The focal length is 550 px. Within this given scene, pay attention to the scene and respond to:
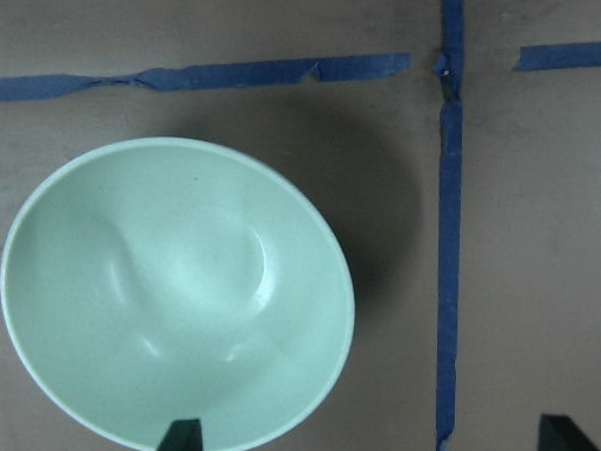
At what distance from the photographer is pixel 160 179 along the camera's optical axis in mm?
242

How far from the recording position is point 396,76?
0.762 ft

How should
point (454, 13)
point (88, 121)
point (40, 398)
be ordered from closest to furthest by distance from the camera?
point (454, 13)
point (88, 121)
point (40, 398)

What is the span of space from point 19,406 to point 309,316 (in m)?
0.171

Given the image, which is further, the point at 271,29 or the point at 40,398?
the point at 40,398

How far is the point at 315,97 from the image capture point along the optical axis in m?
0.237

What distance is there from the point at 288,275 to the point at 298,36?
105mm

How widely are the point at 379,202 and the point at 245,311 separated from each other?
0.273 ft

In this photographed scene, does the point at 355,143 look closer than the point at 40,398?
Yes

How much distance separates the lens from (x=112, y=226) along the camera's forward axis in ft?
0.826

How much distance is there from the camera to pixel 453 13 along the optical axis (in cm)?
22.3

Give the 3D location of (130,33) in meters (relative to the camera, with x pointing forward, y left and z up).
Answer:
(0.233, 0.071, 0.080)

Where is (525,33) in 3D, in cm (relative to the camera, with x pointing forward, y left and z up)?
(22.4, -9.4, 8.0)

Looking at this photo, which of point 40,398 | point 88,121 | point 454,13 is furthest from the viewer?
point 40,398

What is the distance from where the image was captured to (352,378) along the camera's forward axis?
282 mm

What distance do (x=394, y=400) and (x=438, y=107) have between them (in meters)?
0.152

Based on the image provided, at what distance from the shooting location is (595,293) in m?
0.259

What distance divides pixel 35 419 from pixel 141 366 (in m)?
0.088

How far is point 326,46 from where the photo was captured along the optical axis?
23.0cm

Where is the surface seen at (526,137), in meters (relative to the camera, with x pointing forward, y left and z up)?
(0.237, -0.100, 0.039)

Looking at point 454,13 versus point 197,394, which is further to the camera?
point 197,394

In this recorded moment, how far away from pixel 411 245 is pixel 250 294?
0.264 ft

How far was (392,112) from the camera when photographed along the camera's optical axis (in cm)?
23.7
